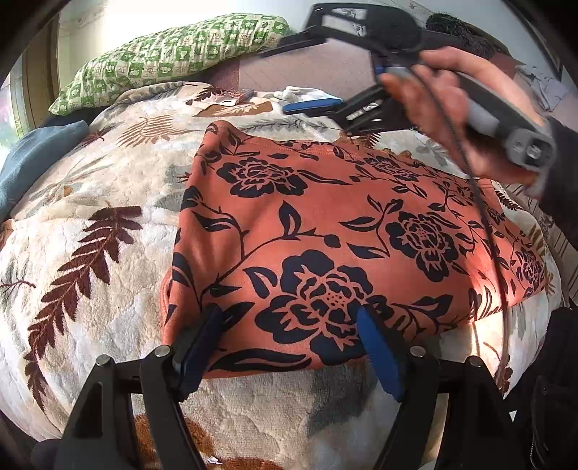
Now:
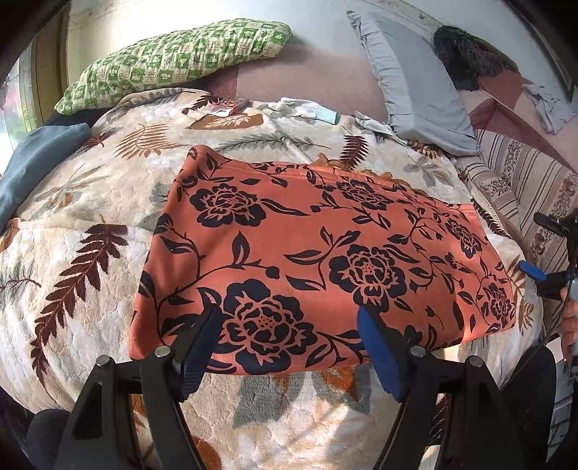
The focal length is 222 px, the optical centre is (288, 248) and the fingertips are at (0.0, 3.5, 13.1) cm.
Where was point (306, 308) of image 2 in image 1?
[374, 278]
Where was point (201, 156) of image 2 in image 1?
[222, 131]
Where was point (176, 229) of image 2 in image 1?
[207, 204]
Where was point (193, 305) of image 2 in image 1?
[242, 291]
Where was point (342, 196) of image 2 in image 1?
[374, 169]
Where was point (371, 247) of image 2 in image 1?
[417, 214]
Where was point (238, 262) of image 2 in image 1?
[290, 232]
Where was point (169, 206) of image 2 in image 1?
[195, 180]
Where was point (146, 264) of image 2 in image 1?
[178, 245]
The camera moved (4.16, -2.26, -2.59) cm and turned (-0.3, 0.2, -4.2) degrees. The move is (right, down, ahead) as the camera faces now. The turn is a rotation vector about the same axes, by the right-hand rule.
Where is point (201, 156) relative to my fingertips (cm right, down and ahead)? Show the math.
Match in image 1: (222, 131)
Lens distortion: too large to triangulate
Depth ≈ 23.3 cm
Right of the camera ≈ -10.4 cm
Down from the camera ≈ -10.9 cm
From the fingertips = (right, down, depth) - fingertips = (-10.4, -10.9, 23.3) - (0.0, 3.5, 13.1) = (-10.4, -14.4, 10.2) cm
Between the fingers? no
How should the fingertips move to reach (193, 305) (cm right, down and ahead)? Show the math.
Match in image 1: (242, 291)
Lens distortion: too large to triangulate
Depth ≈ 15.0 cm
Right of the camera ≈ -7.1 cm
Down from the camera ≈ 4.2 cm
From the fingertips = (right, down, depth) - fingertips = (-7.1, 4.2, 15.0) - (0.0, 3.5, 13.1) = (-7.1, 0.7, 1.9) cm
Between the fingers? no
